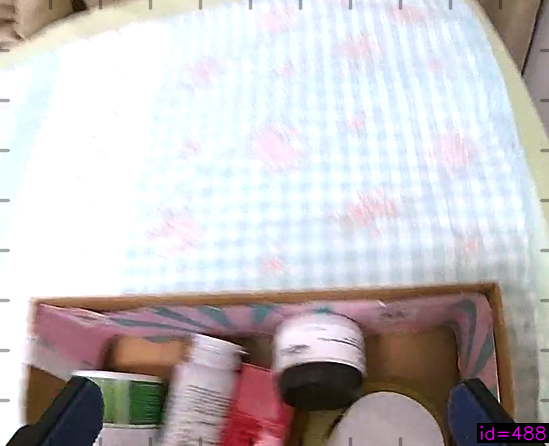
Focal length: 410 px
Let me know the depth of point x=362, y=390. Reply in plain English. Point x=362, y=390 sits about 22.8 cm away.
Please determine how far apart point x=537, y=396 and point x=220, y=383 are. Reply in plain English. Straight line: 24.3 cm.
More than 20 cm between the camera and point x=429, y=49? yep
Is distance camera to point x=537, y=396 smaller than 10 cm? nope
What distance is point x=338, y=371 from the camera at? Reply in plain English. Somewhere near 21.9 cm.
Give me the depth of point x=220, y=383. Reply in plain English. 26.6 cm, roughly.
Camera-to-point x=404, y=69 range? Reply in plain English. 39.7 cm from the camera.
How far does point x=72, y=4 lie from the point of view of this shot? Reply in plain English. About 61.4 cm from the camera.
